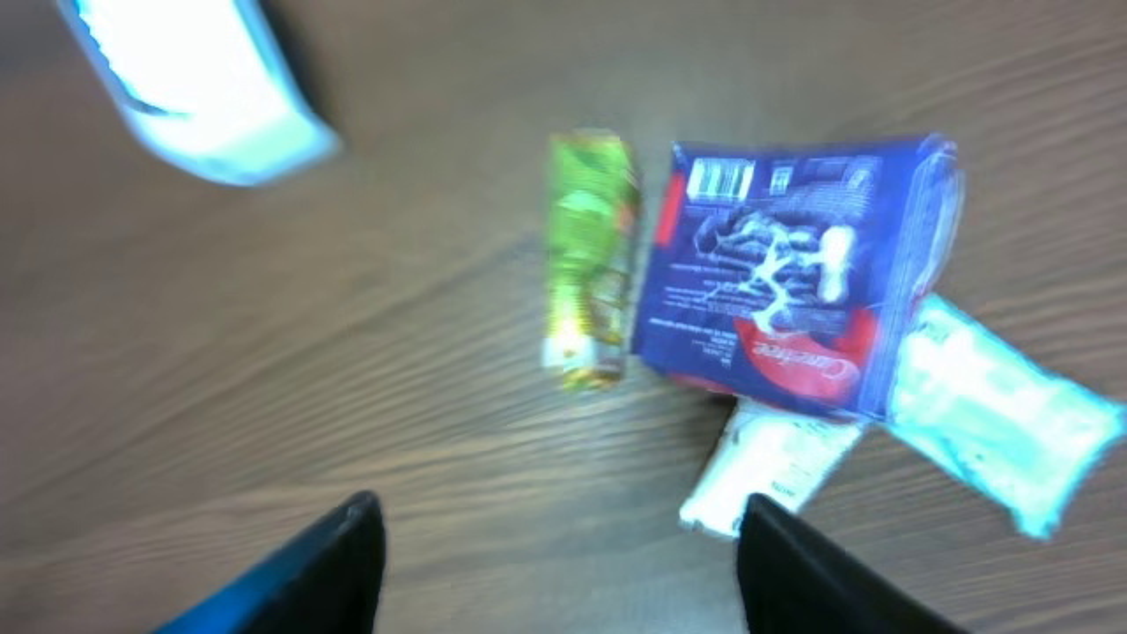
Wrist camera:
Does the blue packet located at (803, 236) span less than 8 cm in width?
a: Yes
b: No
b
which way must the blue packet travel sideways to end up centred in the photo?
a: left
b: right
a
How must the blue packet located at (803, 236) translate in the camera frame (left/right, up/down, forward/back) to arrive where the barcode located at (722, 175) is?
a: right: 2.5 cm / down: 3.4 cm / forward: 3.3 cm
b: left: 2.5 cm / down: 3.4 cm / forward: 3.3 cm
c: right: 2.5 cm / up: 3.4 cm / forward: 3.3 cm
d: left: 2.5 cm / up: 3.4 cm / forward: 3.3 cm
d
